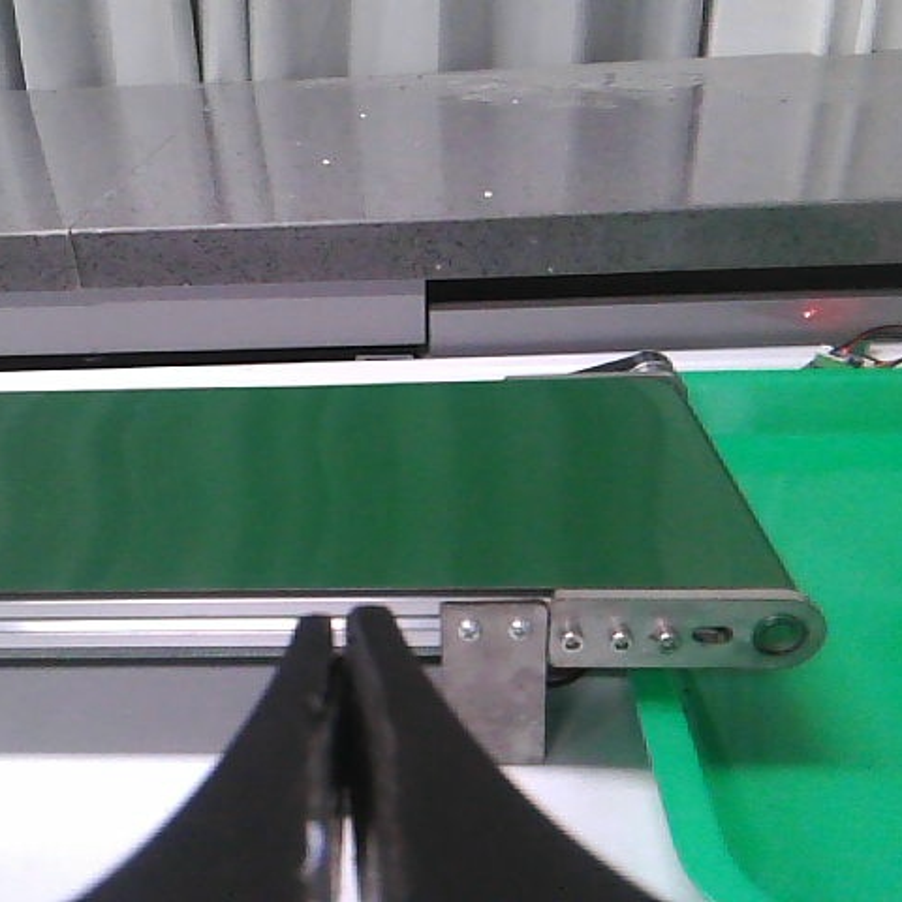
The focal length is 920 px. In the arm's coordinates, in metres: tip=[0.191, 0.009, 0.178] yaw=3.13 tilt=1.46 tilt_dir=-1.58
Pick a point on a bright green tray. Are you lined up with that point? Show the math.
Bright green tray: pixel (799, 775)
Spot straight below the gripper: below the picture
Error right in the picture ≈ 0.140 m
Error up in the picture ≈ 0.132 m
Picture right, in the arm's axes = (cos(yaw), sin(yaw)) = (cos(3.13), sin(3.13)) = (-1.000, 0.012)
Picture up, in the arm's axes = (-sin(yaw), cos(yaw)) = (-0.012, -1.000)
Move = error right × picture right + error up × picture up = 0.140 × (-1.000, 0.012) + 0.132 × (-0.012, -1.000) = (-0.142, -0.130) m
Target = tip + move = (0.191, 0.009) + (-0.142, -0.130) = (0.049, -0.121) m
Length of the move = √((-0.142)² + (-0.130)²) = 0.193 m
Lined up (within 0.02 m)? 0.193 ≥ 0.02, so no
